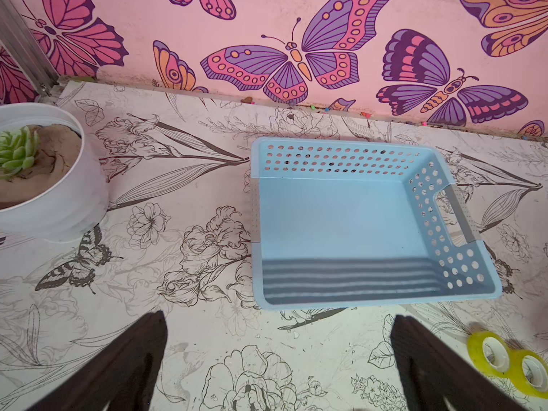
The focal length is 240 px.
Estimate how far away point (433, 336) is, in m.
0.079
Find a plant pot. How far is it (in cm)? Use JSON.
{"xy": [62, 213], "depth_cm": 25.7}
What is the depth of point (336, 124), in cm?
49.2
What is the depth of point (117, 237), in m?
0.327
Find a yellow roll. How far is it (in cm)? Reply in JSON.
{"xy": [484, 341], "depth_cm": 32.0}
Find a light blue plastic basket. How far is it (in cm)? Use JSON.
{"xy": [352, 242], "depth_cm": 37.0}
